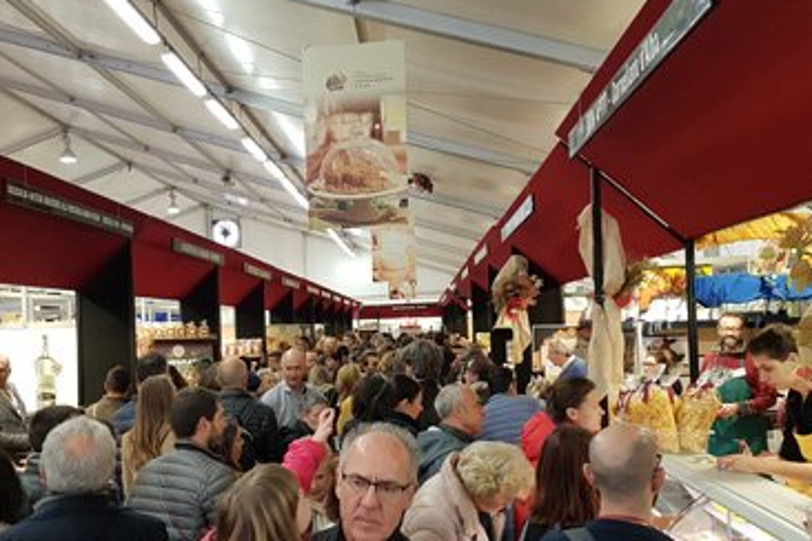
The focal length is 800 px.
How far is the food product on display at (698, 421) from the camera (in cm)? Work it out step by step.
Edge pixels: (703, 389), (691, 453)
Actual size ≈ 30.1 cm
Size in the image = sqrt((703 - 691)^2 + (453 - 389)^2) = 65 px
Distance from the camera = focal length * actual size / size in the image = 800 * 30.1 / 65 = 370.5 cm
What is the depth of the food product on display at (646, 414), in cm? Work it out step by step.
Edge pixels: (620, 401), (679, 448)
Actual size ≈ 35.8 cm
Size in the image = sqrt((679 - 620)^2 + (448 - 401)^2) = 75 px
Distance from the camera = focal length * actual size / size in the image = 800 * 35.8 / 75 = 381.9 cm
